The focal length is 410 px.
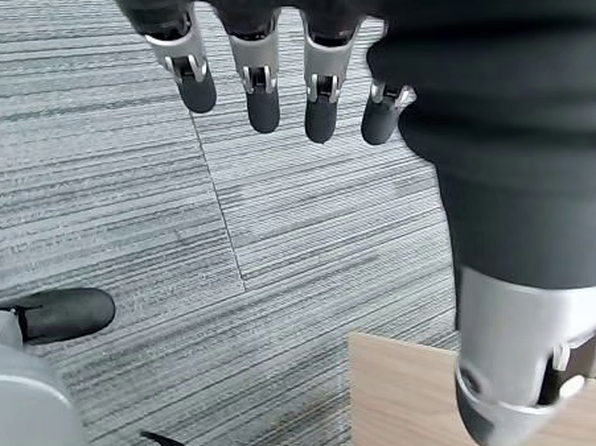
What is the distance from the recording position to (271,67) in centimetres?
16.0

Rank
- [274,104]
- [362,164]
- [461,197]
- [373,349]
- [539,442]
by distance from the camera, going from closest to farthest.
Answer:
[461,197]
[274,104]
[539,442]
[373,349]
[362,164]

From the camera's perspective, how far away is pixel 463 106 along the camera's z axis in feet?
0.19

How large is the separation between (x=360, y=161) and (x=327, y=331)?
12.78 inches

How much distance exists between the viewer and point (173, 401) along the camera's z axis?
58.7 centimetres

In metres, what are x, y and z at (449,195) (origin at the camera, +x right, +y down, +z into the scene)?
(0.025, -0.004, 0.069)

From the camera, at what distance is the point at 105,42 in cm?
62.0

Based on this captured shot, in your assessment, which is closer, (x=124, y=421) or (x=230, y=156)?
(x=124, y=421)

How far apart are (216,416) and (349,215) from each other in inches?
16.03

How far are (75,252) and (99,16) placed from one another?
347mm

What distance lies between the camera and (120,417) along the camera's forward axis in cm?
55.4

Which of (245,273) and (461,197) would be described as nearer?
(461,197)

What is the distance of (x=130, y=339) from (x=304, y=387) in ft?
0.95

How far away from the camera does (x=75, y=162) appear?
0.58 m

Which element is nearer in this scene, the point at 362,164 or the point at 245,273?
the point at 245,273

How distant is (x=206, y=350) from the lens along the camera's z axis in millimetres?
618

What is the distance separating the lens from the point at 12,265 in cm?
52.8

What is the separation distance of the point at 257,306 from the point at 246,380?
0.378 ft

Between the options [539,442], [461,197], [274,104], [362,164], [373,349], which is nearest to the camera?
[461,197]

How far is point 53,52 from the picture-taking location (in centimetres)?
58.8

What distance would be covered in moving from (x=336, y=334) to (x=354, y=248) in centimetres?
15.9

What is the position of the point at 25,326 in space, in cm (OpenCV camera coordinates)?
(-33.0, 12.6, 49.5)

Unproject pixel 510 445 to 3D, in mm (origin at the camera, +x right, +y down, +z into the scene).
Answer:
(47, 49, 91)
